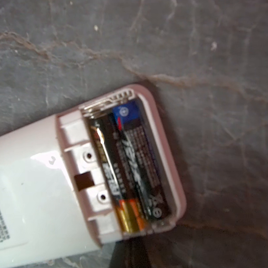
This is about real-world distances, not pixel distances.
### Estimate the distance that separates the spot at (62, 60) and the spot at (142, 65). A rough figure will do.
~36 millimeters

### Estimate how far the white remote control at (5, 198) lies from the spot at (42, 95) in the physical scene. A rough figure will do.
~44 millimeters

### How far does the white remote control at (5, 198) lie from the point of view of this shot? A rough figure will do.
~91 millimeters

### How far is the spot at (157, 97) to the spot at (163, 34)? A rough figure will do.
~22 millimeters

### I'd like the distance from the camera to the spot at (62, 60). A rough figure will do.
~94 millimeters

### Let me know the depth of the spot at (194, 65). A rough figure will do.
~83 millimeters

